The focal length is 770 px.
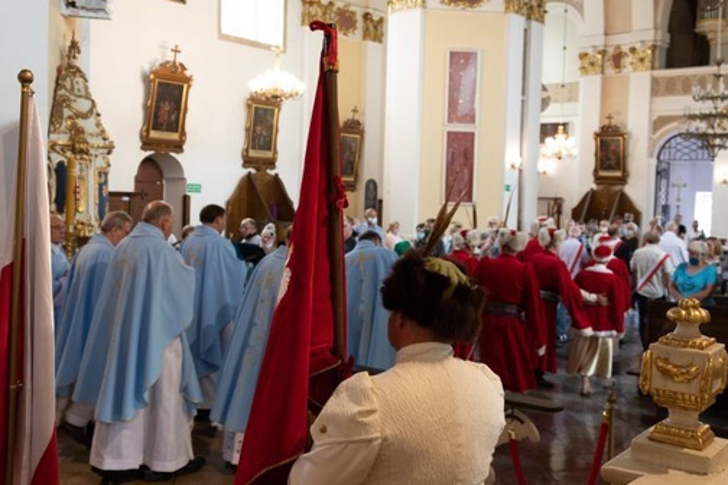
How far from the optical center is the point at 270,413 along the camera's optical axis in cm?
211

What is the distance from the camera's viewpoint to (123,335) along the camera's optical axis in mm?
4858

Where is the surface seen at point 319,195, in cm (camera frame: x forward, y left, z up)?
(229, 13, 14)

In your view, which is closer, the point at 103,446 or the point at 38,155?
the point at 38,155

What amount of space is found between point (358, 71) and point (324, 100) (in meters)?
17.4

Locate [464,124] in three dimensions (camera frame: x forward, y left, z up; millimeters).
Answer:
(14493, -1863, 2194)

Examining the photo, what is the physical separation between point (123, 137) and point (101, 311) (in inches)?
394

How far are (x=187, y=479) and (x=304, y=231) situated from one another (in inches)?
135

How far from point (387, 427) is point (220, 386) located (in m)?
3.52

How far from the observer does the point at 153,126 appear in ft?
48.0

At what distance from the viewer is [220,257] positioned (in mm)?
6106

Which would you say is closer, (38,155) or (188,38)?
(38,155)

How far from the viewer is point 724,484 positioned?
2.33 m

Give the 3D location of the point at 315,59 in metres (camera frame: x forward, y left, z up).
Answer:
(17.86, 1.13, 4.23)

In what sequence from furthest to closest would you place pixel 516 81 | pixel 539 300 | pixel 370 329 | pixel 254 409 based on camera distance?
pixel 516 81, pixel 539 300, pixel 370 329, pixel 254 409

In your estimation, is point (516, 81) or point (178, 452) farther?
point (516, 81)

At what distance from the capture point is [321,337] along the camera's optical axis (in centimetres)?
234

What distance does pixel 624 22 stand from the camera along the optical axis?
795 inches

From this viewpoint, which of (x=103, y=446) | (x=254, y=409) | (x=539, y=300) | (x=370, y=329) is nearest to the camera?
(x=254, y=409)

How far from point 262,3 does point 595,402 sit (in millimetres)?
12532

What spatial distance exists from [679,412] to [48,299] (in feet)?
6.70

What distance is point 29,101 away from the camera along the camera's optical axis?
231 centimetres

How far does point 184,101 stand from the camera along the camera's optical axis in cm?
1491
